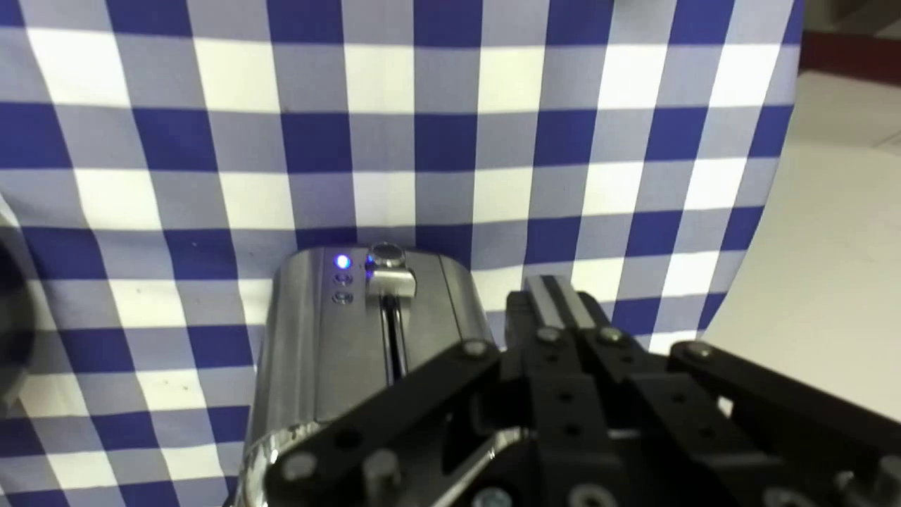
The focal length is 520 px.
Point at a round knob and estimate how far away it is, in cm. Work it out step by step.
Pixel: (386, 255)
Opposite edges: (367, 254), (404, 254)
Apparent size = 404 - 367 = 37 px
Physical size ≈ 2.3 cm
Distance from the camera = focal length × physical size / apparent size = 520 × 2.3 / 37 = 32.3 cm
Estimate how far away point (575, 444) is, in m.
0.085
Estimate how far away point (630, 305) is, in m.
0.451
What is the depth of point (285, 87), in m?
0.327
